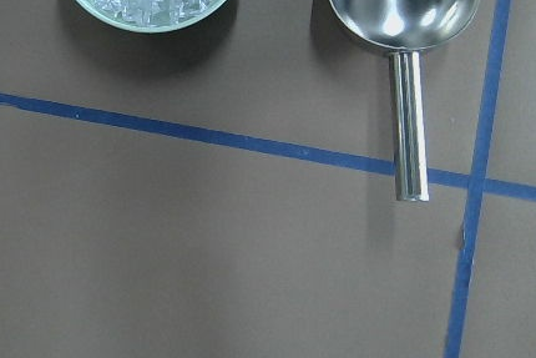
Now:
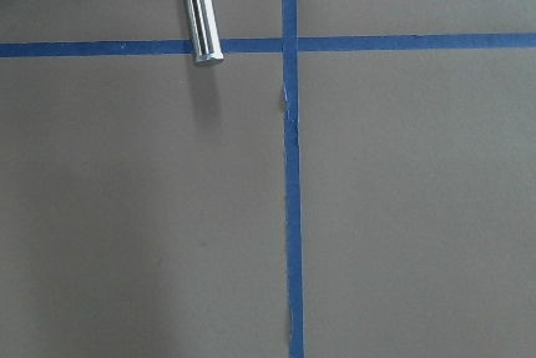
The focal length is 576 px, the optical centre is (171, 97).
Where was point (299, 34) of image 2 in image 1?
[488, 175]
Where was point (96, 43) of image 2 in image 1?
[280, 143]
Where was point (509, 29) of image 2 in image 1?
out of view
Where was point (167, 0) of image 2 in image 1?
[359, 115]
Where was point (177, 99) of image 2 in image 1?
[352, 215]
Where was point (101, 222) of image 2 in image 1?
[255, 322]
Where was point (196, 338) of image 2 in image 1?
out of view
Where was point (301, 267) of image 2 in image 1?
out of view
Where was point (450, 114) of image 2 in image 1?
out of view
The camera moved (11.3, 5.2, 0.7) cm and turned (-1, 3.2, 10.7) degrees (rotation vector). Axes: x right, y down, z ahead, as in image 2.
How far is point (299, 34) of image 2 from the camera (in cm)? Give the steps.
Same point in image 1: (488, 175)
Lens distortion: small
Without the rotation = (488, 175) rotated by (1, -3.2, -10.7) degrees = (455, 107)
Disparity in x = 455 - 299 = 156 px
Pixels from centre = 455 - 171 = 284 px
Depth = (focal length · move right - pixels from centre · move ahead) / disparity = (576 · 11.3 - 284 · 0.7) / 156 = (6508.8 - 198.8) / 156 = 6310 / 156 = 40.4 cm
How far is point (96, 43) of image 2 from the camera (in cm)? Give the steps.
Same point in image 1: (280, 143)
Lens distortion: small
Without the rotation = (280, 143) rotated by (1, -3.2, -10.7) degrees = (253, 115)
Disparity in x = 253 - 96 = 157 px
Pixels from centre = 253 - 171 = 82 px
Depth = (focal length · move right - pixels from centre · move ahead) / disparity = (576 · 11.3 - 82 · 0.7) / 157 = (6508.8 - 57.4) / 157 = 6451.4 / 157 = 41.1 cm
